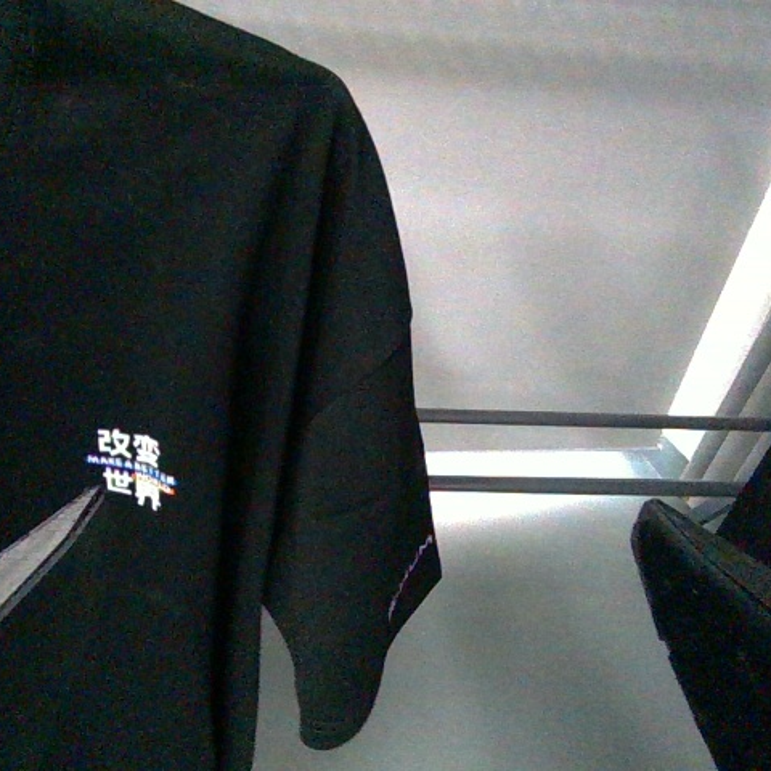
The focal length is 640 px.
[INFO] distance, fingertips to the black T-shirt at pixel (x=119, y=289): 8 inches
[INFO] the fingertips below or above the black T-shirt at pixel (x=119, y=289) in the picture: below
